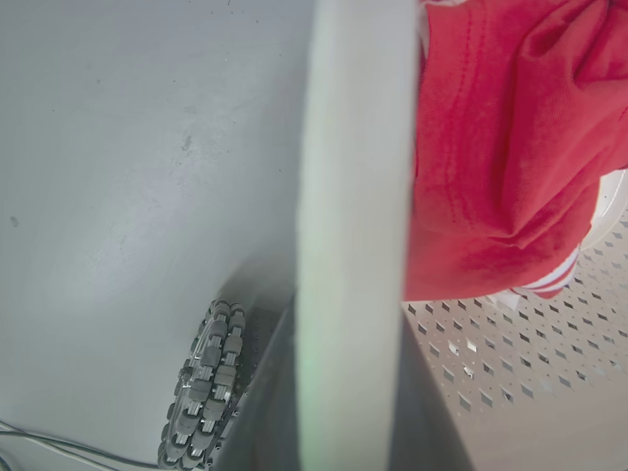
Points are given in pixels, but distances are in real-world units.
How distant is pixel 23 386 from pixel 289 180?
48.0 centimetres

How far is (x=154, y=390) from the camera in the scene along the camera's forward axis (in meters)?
0.530

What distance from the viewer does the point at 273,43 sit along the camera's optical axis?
14.46 inches

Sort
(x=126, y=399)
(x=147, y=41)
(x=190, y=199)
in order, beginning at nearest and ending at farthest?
(x=147, y=41) < (x=190, y=199) < (x=126, y=399)

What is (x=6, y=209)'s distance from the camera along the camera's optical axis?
405 millimetres

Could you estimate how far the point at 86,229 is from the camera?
1.392 ft

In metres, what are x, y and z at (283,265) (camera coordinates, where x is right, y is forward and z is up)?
(-0.043, 0.485, -0.044)

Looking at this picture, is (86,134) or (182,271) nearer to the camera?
(86,134)

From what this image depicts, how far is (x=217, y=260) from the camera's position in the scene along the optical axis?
0.466m

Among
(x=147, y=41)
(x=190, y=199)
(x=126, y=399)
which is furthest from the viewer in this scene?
(x=126, y=399)

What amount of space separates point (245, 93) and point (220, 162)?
8.9 cm

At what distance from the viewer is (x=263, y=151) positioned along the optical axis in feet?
1.361

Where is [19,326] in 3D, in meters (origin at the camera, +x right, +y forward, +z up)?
(-0.386, 0.459, -0.119)

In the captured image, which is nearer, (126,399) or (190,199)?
(190,199)

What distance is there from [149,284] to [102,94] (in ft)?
0.785

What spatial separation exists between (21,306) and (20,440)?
0.783 ft

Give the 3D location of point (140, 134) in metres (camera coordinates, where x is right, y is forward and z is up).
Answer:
(-0.198, 0.390, 0.117)

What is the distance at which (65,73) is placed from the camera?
1.178ft

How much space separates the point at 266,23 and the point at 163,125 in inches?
6.50

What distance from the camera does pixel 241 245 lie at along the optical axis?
463 millimetres

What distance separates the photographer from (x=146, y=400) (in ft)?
1.755

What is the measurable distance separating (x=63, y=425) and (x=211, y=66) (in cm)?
57.0
